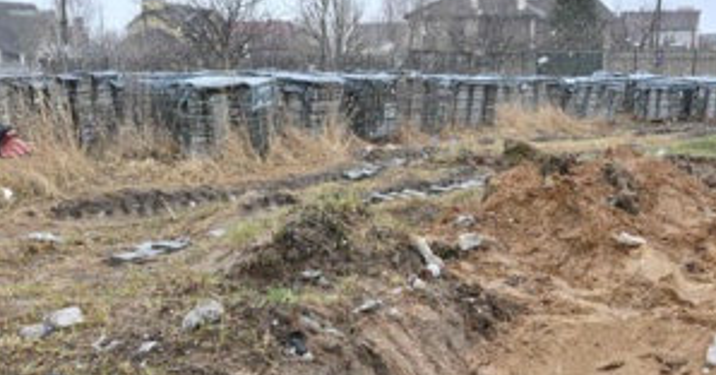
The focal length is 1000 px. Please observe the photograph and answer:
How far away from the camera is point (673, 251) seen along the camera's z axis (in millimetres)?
7672

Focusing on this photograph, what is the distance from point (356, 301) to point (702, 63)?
3280 cm

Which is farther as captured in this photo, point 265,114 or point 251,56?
point 251,56

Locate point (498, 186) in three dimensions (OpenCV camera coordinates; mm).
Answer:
(1178, -4, 8462)

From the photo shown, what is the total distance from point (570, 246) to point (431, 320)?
2.08 metres

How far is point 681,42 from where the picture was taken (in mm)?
69180

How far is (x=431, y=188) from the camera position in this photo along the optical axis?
11.6m

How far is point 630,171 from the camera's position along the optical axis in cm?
873

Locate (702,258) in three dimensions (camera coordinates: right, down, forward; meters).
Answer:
(2.64, 0.55, 7.68)

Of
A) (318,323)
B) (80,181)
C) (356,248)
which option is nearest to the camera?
(318,323)

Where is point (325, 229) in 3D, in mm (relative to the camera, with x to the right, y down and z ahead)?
(-203, 266, 6280)

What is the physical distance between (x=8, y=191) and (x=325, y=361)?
6.30 meters

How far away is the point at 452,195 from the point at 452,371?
168 inches

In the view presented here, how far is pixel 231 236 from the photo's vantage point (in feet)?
22.9

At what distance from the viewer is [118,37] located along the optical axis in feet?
151

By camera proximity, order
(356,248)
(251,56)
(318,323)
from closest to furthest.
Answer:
(318,323) → (356,248) → (251,56)

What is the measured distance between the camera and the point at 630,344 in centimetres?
581

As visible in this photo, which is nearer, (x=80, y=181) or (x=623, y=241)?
(x=623, y=241)

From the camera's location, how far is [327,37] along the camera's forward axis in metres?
35.0

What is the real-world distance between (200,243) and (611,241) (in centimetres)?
316

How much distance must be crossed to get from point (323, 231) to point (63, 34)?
2790 centimetres

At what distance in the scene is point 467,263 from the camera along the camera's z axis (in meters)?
7.03
